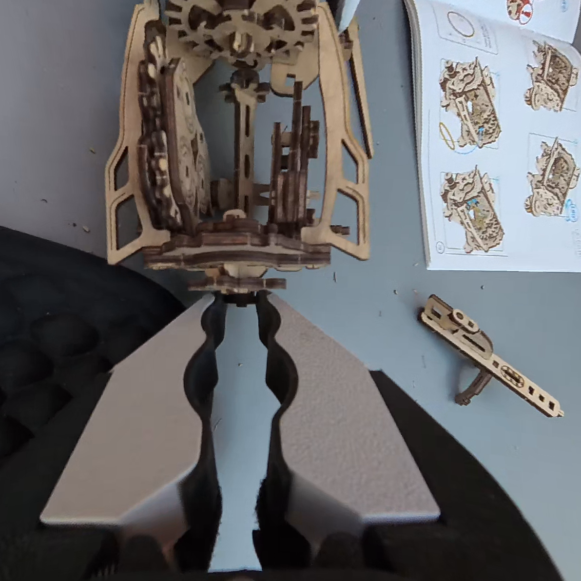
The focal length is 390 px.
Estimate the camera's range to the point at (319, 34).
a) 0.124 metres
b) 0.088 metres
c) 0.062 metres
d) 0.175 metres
a
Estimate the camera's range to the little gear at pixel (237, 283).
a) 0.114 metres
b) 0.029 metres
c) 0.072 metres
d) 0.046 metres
a
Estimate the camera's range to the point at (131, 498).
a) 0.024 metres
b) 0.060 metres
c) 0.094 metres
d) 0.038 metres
b
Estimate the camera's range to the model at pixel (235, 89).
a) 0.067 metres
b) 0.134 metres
b
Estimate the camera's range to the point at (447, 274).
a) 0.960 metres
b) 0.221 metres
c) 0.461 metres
b
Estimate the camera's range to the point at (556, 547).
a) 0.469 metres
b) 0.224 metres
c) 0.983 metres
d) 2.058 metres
b
